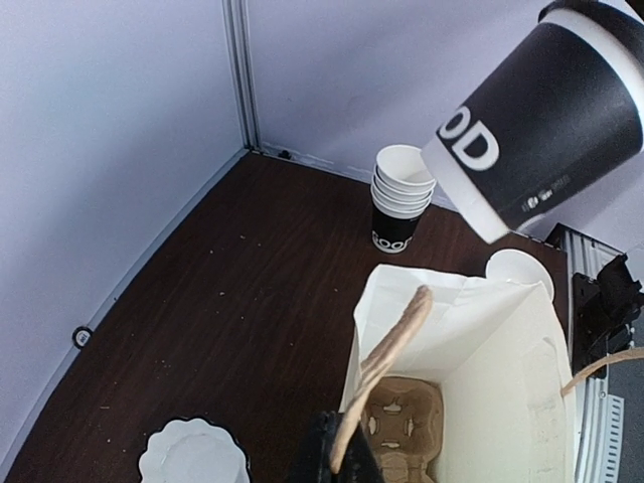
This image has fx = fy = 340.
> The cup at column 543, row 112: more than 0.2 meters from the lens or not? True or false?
false
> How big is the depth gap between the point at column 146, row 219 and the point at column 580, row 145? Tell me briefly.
By about 0.431 meters.
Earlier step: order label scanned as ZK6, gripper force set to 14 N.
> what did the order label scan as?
It scanned as ZK6.
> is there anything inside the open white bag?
Yes, there's a brown moulded pulp carrier in it.
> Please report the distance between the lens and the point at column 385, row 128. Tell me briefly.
0.615 meters.
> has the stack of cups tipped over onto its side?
No, it's upright.
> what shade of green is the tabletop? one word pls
Brown
